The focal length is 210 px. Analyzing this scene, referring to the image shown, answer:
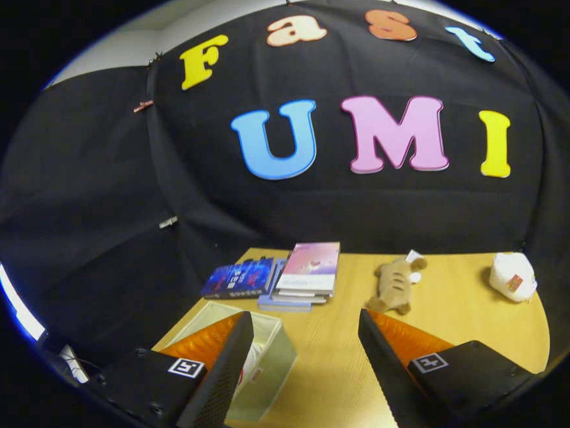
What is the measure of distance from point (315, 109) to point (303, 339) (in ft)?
2.669

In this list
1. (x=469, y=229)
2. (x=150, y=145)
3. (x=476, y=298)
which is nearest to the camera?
(x=476, y=298)

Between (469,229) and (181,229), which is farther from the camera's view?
(181,229)

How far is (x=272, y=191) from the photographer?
0.863 metres

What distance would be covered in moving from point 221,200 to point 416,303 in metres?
0.919

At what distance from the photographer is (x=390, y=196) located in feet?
2.281

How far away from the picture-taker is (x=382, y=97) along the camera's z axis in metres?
0.563

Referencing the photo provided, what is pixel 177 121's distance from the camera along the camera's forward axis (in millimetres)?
878

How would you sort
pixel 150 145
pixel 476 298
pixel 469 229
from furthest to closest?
1. pixel 150 145
2. pixel 469 229
3. pixel 476 298

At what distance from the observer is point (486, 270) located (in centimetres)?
46.6

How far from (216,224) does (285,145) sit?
575 millimetres

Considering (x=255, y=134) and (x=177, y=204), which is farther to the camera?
(x=177, y=204)

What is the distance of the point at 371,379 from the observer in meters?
0.283

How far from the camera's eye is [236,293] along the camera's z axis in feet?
2.050

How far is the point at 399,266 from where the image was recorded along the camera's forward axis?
1.832 ft

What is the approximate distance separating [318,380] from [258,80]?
1081 mm

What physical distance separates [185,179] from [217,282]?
0.612 metres

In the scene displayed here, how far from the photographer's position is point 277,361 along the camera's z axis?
1.033ft

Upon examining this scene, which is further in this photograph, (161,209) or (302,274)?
(161,209)

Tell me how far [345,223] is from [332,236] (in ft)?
0.284

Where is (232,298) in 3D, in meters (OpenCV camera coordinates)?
(-0.186, 0.325, 0.660)

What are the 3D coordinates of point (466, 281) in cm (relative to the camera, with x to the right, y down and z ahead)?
(57.0, 23.6, 46.3)

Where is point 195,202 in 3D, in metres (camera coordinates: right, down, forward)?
(-0.459, -0.075, 1.033)
